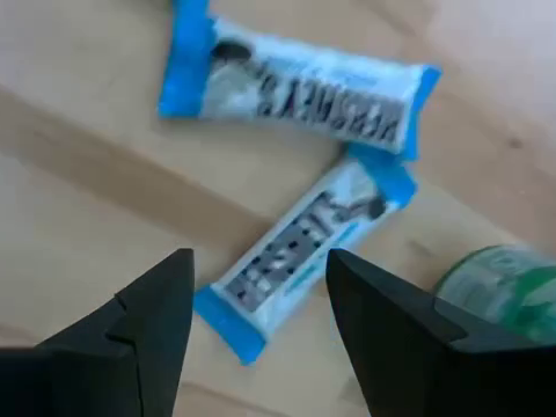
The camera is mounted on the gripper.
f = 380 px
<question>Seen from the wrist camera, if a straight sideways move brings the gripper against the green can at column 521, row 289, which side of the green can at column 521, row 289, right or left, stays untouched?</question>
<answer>right</answer>
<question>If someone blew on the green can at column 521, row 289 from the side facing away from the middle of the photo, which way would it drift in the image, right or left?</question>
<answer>left</answer>
